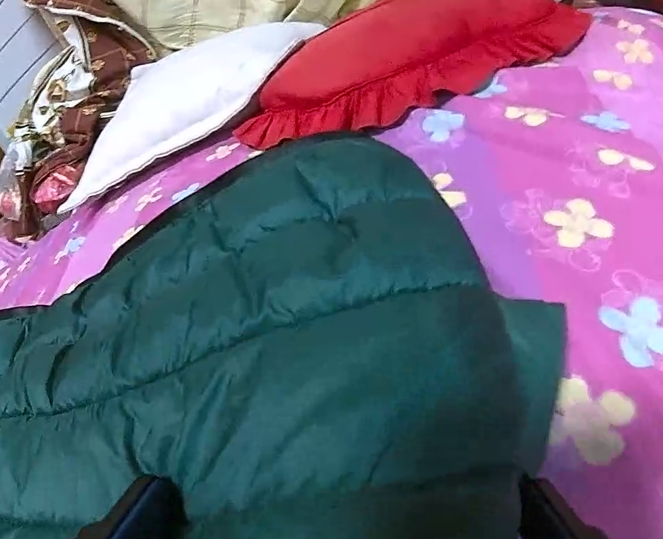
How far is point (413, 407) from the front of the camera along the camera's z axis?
92mm

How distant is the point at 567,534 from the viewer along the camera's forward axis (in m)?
0.067

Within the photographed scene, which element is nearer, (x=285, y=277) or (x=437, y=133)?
(x=285, y=277)

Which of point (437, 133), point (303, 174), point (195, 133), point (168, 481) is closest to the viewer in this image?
point (168, 481)

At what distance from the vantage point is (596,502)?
0.104 meters

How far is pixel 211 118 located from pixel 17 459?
1.438 feet

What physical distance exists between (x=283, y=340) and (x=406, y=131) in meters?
0.255

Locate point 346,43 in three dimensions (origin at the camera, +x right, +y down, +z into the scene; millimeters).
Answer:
(13, -228, 370)

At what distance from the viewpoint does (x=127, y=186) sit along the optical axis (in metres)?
0.543

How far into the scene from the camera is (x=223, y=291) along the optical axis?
13.1 cm

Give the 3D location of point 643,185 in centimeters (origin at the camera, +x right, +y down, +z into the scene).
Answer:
(17.7, -6.0, 18.8)

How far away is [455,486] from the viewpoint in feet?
0.270

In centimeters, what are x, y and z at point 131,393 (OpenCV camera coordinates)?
(-6.7, 3.8, 12.3)

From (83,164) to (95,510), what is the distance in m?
0.844

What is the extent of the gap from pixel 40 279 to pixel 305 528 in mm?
573

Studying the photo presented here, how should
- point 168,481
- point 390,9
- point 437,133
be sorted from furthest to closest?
point 390,9
point 437,133
point 168,481

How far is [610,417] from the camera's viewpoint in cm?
12.2

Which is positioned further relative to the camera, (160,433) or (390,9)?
(390,9)

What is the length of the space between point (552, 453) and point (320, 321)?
9.6cm

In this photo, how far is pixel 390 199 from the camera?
5.59 inches

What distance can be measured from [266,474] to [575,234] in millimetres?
188

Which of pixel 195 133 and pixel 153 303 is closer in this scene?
pixel 153 303

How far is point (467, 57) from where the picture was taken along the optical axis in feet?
1.150
